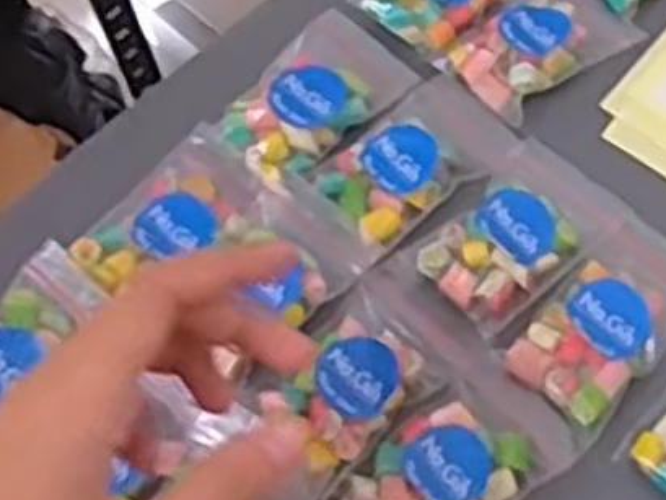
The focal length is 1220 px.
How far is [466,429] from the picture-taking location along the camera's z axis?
0.415m

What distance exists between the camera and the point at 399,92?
482mm

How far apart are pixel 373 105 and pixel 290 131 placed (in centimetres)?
3.4

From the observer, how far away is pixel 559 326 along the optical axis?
16.71 inches

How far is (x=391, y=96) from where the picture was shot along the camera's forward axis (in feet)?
1.573

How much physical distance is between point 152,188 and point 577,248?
0.160 m

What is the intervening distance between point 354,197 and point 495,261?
0.198ft

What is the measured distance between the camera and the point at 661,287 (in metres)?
0.432

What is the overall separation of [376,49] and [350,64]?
0.044 ft

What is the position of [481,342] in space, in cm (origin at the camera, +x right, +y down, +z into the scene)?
(5.3, 3.3, 43.4)

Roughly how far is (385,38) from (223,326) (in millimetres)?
202

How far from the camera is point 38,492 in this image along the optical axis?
28.2 cm

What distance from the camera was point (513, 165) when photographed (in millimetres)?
460

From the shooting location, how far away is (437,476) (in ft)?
1.338

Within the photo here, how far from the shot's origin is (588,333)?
41.9 centimetres

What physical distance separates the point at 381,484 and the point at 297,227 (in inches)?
3.95

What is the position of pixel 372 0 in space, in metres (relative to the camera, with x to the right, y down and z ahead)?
(0.016, -0.101, 0.493)

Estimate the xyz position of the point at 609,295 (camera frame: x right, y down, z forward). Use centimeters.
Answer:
(9.7, 1.6, 42.1)
